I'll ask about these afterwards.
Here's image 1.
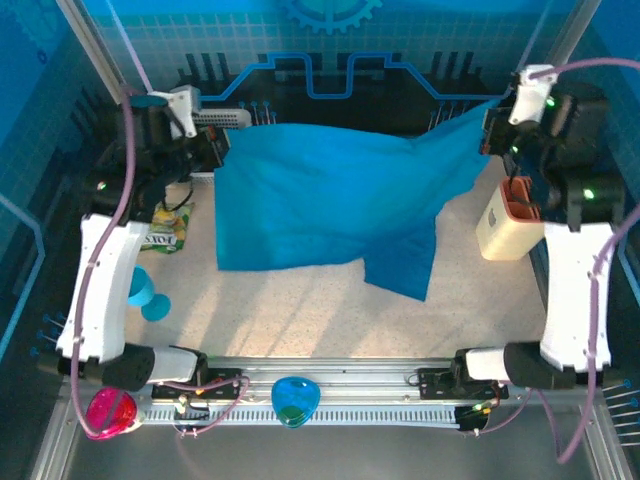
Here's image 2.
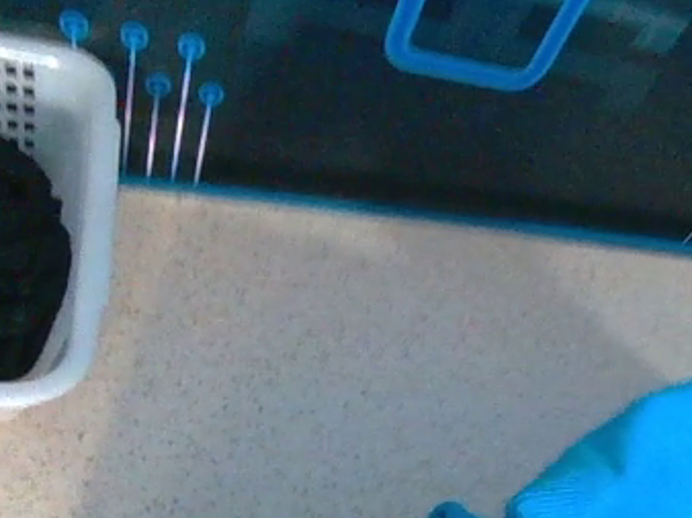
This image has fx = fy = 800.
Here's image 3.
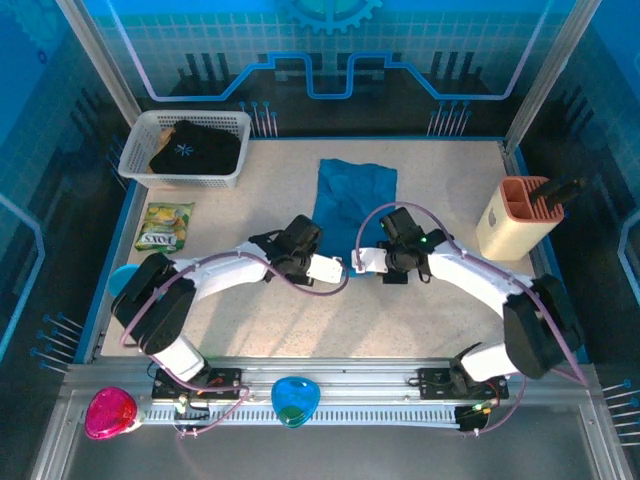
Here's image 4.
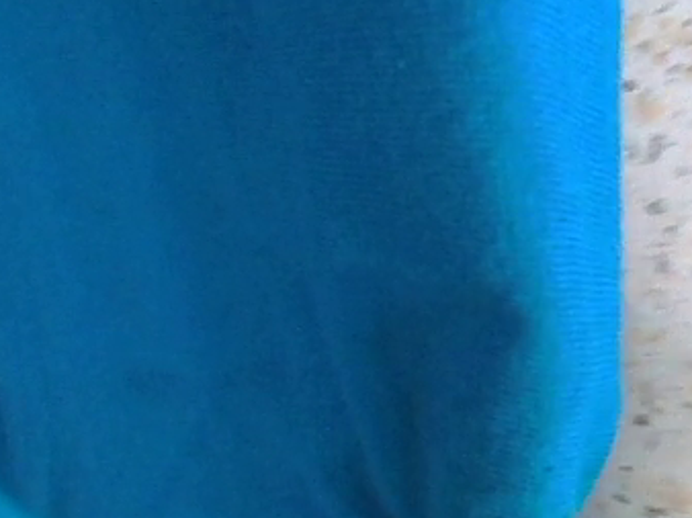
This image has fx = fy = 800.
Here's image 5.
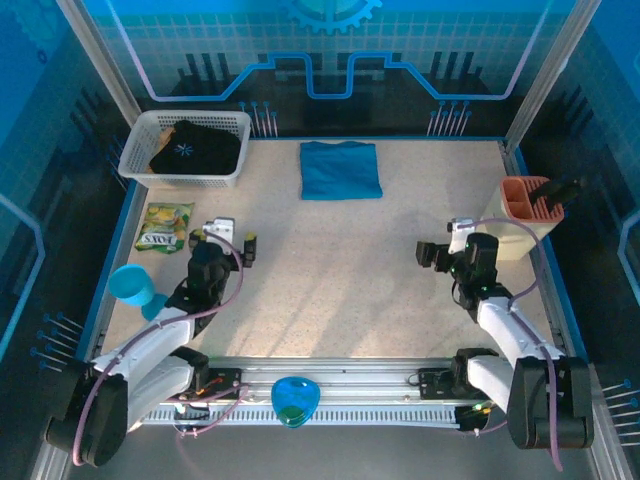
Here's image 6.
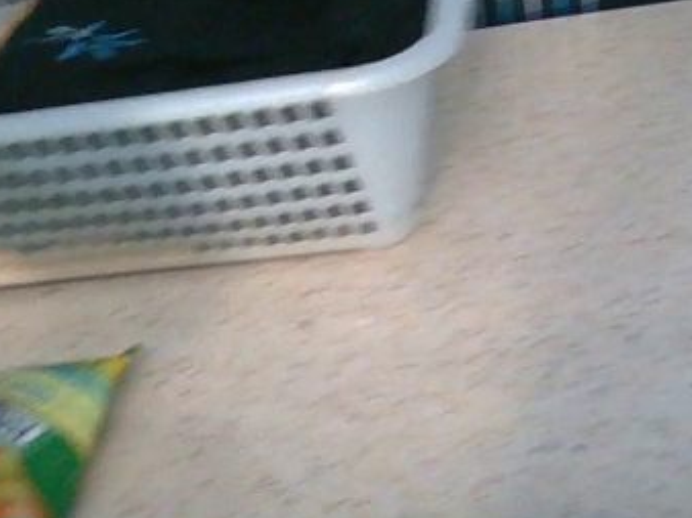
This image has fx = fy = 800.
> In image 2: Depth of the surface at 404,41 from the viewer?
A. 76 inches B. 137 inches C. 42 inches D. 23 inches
D
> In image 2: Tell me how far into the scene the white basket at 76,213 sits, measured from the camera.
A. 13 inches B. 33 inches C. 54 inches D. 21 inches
D
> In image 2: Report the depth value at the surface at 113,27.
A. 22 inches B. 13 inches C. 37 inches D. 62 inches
A
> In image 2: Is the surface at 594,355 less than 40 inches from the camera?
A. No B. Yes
B
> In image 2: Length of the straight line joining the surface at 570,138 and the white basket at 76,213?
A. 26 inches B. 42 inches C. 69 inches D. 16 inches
D
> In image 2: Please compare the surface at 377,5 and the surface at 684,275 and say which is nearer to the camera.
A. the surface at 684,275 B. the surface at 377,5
B
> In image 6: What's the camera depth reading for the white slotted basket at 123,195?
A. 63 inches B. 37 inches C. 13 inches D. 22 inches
C
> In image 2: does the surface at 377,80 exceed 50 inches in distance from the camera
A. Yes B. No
B
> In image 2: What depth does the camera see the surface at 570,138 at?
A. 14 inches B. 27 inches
B
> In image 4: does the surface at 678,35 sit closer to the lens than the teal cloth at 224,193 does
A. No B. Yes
B
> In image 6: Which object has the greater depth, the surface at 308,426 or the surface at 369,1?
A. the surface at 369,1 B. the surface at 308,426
A
